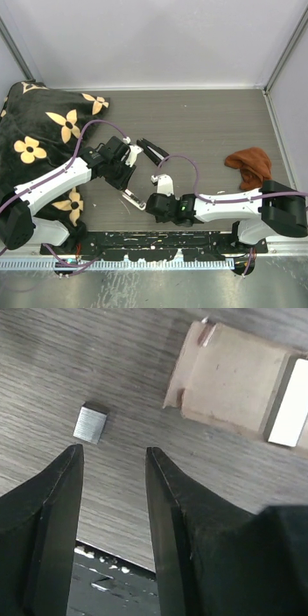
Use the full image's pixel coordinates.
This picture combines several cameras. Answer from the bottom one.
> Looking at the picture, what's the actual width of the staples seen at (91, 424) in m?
0.012 m
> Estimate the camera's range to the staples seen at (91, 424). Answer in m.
0.157 m
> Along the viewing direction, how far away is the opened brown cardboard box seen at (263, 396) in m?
0.150 m
